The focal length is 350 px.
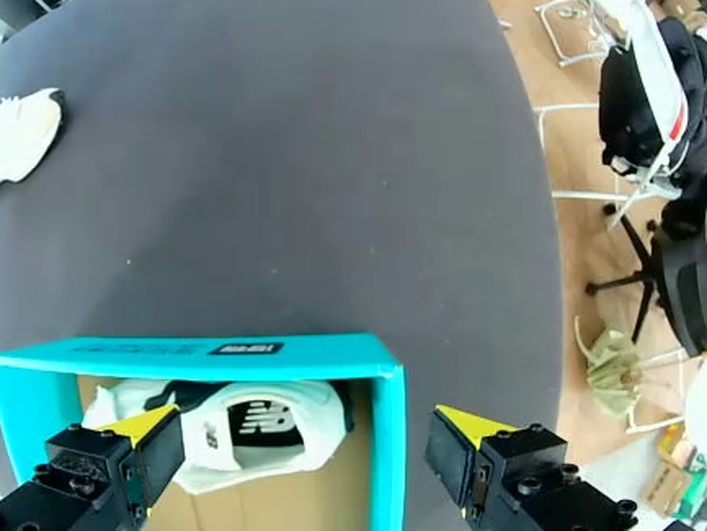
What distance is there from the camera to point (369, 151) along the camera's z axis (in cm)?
35.2

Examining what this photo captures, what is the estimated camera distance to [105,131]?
335 mm

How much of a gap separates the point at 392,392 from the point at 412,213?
0.204 meters

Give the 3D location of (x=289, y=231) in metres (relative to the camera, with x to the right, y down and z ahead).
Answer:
(-0.063, -0.035, 0.341)

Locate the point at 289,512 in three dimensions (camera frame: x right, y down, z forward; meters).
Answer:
(-0.063, 0.279, 0.314)

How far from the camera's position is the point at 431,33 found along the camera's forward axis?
36.9 centimetres

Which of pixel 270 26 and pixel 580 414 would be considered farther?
pixel 580 414

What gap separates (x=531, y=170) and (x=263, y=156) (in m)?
0.308

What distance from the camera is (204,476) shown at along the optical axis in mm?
224

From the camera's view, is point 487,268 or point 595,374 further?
point 595,374

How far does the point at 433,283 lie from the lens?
0.347 m

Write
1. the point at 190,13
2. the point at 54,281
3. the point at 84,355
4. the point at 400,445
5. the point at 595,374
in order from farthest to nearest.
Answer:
the point at 595,374, the point at 190,13, the point at 54,281, the point at 84,355, the point at 400,445

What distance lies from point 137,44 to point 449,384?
1.958 ft

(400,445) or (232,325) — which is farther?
(232,325)

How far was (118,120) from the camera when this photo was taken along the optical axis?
337 millimetres

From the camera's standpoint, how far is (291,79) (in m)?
0.353

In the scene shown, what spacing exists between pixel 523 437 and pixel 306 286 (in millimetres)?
281

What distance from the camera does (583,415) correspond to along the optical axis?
1.126 metres

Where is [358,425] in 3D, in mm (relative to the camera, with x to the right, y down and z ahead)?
(9, 165, 331)

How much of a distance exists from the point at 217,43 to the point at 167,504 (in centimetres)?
58.8

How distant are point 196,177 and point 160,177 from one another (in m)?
0.046

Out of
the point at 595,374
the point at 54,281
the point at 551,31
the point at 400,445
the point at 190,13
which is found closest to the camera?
the point at 400,445

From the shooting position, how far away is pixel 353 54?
360 mm
